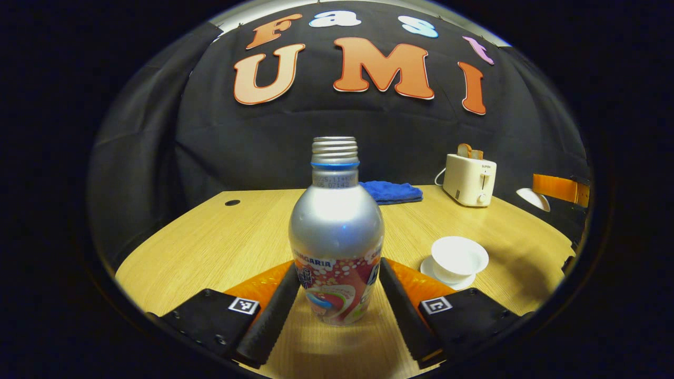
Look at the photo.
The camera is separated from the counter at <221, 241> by 307 mm.
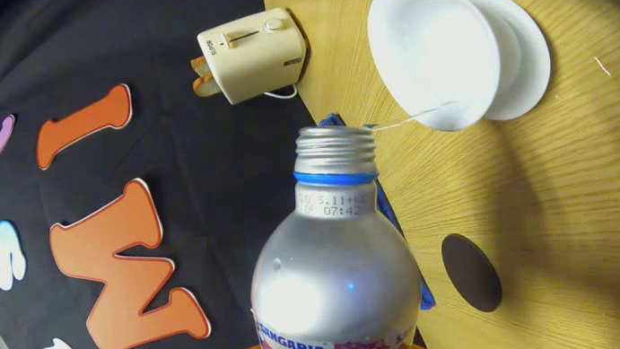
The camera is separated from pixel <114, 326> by 454 mm.
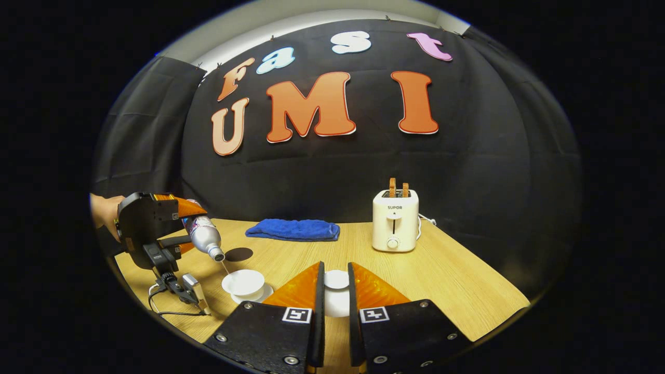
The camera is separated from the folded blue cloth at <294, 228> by 607 mm.
